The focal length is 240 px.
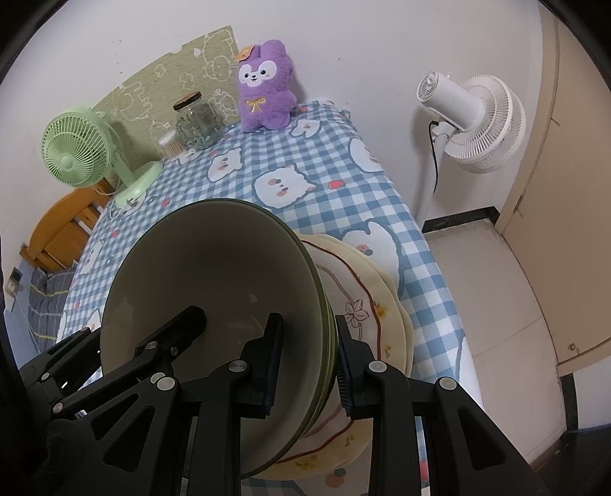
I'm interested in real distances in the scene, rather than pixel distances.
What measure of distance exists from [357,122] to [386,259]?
534 mm

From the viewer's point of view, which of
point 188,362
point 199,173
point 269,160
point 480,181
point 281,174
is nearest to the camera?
point 188,362

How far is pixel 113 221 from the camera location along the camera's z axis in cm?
43.4

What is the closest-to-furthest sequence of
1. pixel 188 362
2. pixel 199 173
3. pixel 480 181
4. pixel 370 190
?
pixel 188 362, pixel 370 190, pixel 199 173, pixel 480 181

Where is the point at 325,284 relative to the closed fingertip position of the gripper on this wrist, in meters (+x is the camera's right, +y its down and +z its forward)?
(0.015, -0.020, 0.048)

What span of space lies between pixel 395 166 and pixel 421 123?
0.181m

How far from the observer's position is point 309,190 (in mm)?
306

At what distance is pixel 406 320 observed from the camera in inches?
6.08

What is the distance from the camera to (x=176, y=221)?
0.111 m

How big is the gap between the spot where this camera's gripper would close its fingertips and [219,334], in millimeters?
58

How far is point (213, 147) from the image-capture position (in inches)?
18.83

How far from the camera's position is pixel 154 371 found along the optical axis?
3.12 inches

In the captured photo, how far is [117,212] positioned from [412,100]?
0.868 meters

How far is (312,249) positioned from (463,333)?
155 millimetres

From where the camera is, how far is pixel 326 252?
18.1cm

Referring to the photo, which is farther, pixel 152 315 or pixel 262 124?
pixel 262 124

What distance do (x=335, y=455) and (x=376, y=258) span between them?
18.1cm

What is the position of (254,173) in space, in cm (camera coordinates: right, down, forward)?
(-8.2, -14.6, 36.4)

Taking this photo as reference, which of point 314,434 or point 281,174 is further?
point 281,174

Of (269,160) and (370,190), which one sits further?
(269,160)

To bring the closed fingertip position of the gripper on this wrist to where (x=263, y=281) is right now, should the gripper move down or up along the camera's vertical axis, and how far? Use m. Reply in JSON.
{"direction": "up", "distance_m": 0.026}

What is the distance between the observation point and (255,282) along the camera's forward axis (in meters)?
0.131

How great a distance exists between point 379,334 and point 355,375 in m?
0.075

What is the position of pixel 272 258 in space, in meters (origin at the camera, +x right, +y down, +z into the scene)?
(-0.014, -0.002, 0.108)

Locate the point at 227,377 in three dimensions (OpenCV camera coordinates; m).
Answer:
(-0.025, 0.038, 0.069)

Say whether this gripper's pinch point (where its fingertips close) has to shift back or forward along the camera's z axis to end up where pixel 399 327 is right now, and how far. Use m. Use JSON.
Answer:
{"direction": "forward", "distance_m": 0.019}

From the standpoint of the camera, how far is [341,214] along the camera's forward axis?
27.1cm
